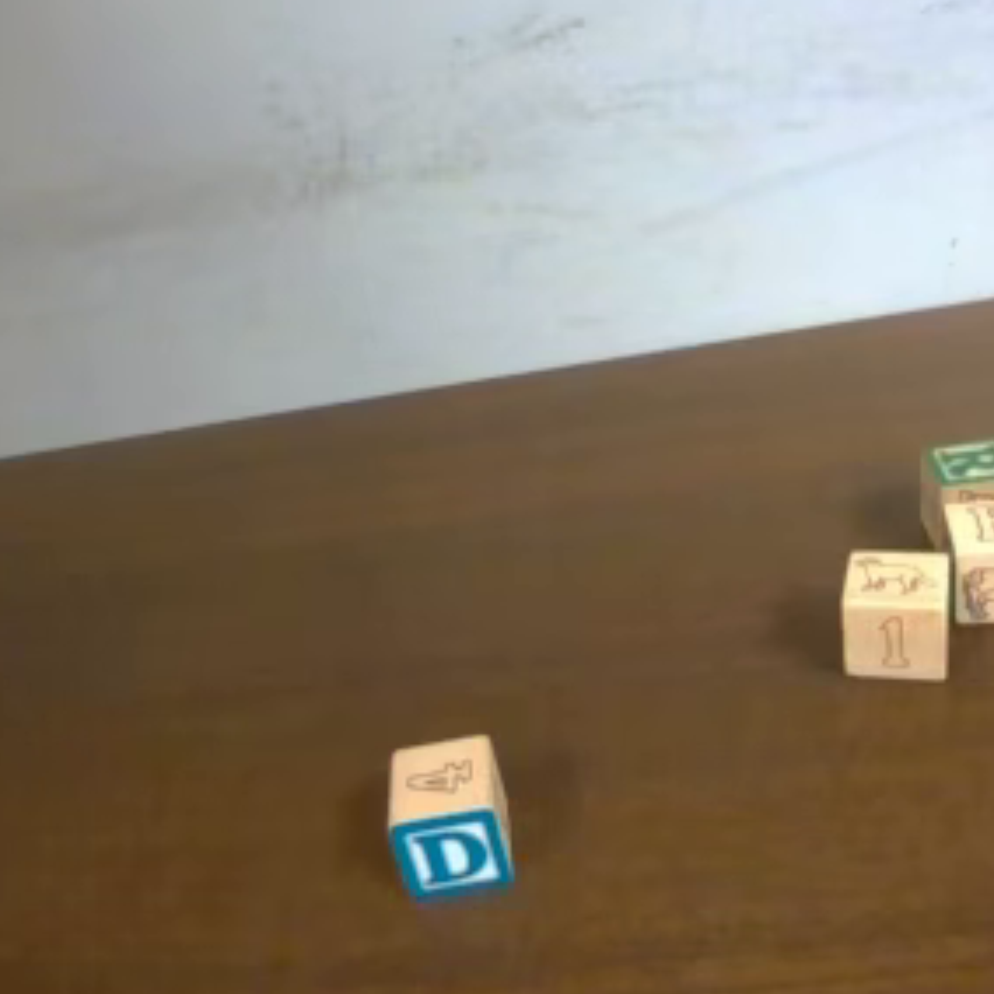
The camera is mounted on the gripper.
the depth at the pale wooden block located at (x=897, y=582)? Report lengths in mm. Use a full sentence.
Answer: The range from the camera to the pale wooden block located at (x=897, y=582) is 350 millimeters.
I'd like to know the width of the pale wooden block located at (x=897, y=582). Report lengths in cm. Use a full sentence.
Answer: Side to side, the width of the pale wooden block located at (x=897, y=582) is about 3.0 centimeters.
